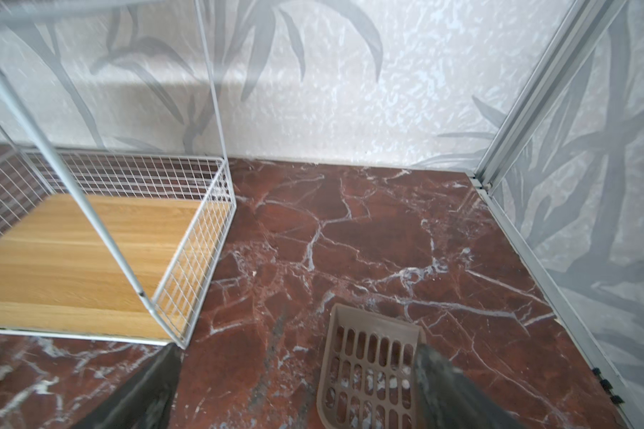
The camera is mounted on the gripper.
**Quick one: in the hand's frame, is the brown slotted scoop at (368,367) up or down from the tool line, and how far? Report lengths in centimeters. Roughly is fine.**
Down 13 cm.

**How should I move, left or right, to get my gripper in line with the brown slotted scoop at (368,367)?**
Right.

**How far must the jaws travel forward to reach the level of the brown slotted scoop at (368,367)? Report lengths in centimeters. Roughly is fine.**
8 cm.

